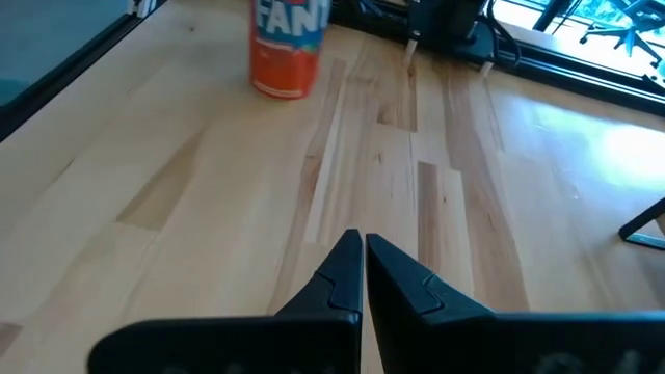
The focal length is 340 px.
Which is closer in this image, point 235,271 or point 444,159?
point 235,271

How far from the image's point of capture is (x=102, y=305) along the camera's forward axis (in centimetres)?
19.0

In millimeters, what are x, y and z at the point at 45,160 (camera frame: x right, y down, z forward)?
(-210, -20, 238)

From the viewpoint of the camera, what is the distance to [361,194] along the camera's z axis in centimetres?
28.1

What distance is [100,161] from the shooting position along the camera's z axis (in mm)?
247

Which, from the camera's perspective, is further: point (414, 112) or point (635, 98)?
point (635, 98)

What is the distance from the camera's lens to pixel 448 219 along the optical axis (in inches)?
11.21

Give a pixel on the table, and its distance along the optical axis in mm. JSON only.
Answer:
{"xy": [364, 187], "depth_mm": 287}

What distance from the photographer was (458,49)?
0.442 meters

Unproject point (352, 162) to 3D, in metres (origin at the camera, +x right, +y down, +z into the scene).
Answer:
(0.012, -0.023, 0.302)

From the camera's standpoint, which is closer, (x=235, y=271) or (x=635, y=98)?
(x=235, y=271)

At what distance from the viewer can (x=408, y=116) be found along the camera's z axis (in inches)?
14.21

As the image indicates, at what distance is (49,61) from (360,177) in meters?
0.295

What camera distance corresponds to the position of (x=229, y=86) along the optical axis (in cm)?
33.0

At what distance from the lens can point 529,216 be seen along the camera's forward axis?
308 mm

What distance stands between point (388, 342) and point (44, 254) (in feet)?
0.741

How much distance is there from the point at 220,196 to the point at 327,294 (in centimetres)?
20.6

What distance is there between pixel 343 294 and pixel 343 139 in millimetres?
262
